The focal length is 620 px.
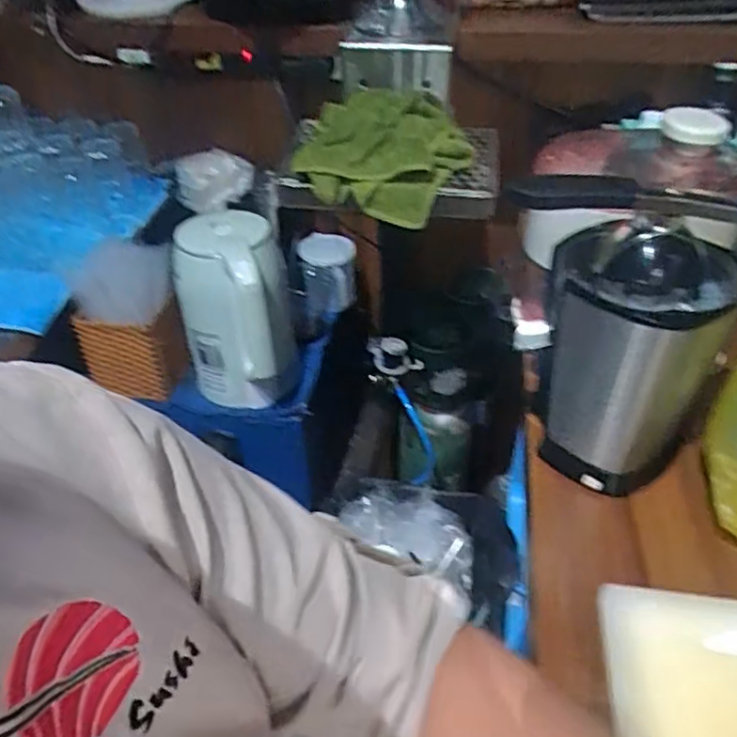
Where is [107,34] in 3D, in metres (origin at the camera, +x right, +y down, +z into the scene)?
(-0.370, -0.473, 0.885)

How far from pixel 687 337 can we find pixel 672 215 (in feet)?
0.331

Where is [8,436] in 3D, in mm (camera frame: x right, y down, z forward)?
(-105, 20, 182)

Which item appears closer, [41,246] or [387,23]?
[387,23]

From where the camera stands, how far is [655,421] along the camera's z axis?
57.5cm

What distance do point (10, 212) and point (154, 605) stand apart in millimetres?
984

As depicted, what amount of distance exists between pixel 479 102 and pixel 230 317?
1.424 ft

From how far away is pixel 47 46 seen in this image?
1033mm

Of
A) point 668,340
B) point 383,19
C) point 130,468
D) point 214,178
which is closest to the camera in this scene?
point 130,468

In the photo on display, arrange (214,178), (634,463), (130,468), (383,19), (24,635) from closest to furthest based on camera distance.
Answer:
1. (24,635)
2. (130,468)
3. (634,463)
4. (383,19)
5. (214,178)

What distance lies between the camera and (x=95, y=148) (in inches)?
41.61

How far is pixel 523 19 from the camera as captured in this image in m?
0.795

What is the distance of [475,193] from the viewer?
2.085 ft

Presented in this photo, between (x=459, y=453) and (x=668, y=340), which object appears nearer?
(x=668, y=340)

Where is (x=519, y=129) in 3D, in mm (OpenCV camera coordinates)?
(186, -294, 768)

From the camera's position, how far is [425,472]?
3.738 ft

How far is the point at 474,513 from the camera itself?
1067 mm

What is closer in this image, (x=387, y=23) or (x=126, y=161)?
(x=387, y=23)

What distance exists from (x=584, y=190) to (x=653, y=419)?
220 millimetres

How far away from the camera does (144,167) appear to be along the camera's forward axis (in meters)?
1.132

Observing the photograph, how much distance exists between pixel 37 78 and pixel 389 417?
2.774 ft

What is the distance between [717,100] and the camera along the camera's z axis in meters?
0.803

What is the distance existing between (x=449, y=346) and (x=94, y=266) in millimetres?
560
